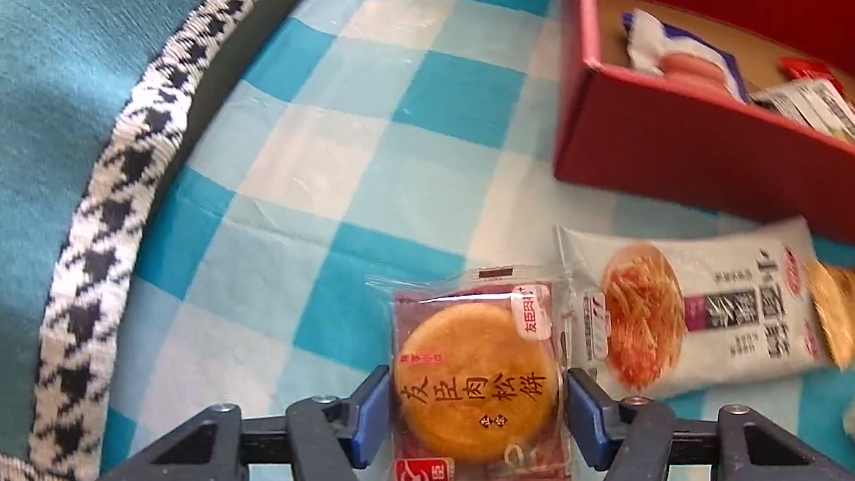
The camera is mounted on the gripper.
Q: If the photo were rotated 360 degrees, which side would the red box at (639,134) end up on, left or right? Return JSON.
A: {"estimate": "right"}
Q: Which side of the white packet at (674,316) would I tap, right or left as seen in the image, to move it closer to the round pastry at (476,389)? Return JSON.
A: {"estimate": "right"}
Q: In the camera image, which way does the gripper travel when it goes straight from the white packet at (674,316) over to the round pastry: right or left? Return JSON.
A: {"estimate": "left"}
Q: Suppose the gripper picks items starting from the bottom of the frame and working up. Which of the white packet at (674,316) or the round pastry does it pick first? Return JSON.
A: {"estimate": "the round pastry"}
